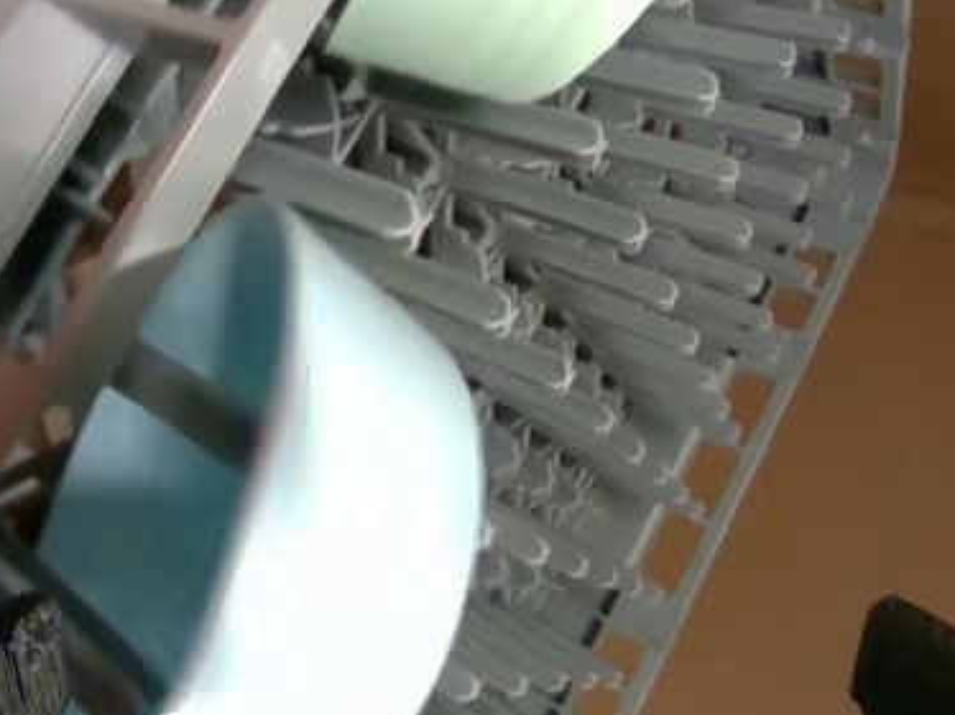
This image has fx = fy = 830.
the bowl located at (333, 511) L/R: Left.
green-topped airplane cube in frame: No.
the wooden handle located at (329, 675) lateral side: Not in the image.
